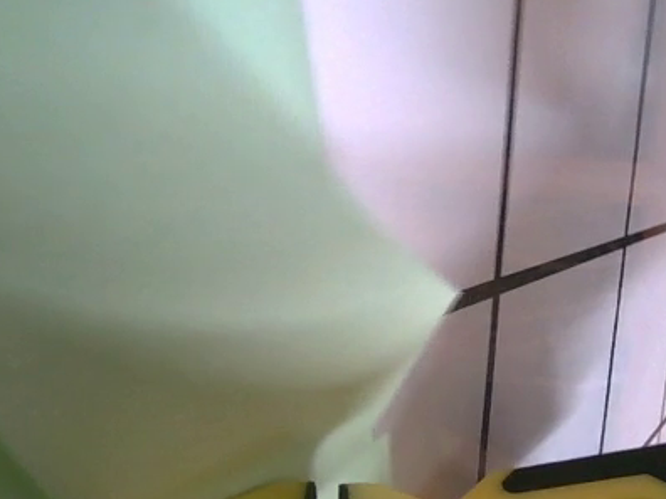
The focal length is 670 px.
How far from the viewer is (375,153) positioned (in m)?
0.106

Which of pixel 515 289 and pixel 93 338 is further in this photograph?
pixel 515 289

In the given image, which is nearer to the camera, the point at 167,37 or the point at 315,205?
the point at 167,37

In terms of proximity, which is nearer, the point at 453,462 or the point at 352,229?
the point at 352,229

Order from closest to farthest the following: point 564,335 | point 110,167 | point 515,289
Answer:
point 110,167, point 515,289, point 564,335

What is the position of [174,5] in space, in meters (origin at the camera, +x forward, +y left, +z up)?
(0.072, 0.017, 0.026)

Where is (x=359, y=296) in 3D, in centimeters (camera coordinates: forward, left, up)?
(10.7, -0.4, -0.8)

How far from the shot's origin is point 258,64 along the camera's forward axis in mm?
83

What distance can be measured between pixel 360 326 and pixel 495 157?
0.053 meters

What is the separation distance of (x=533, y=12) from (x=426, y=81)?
1.85 inches

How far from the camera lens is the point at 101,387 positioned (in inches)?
2.79

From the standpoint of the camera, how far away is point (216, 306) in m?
0.083

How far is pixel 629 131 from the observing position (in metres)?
0.213

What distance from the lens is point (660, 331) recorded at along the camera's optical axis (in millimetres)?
290

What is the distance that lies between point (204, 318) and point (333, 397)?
32 mm

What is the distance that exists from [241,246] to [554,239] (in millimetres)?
112

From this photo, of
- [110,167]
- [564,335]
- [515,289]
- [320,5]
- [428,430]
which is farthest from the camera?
[564,335]

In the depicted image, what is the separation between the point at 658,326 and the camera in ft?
0.937

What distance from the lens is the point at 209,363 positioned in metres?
0.083

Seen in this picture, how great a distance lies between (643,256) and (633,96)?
0.066 m

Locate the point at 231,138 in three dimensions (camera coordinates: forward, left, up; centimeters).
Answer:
(8.1, 1.2, 1.4)

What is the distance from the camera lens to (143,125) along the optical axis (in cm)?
7.1

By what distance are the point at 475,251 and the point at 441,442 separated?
40mm
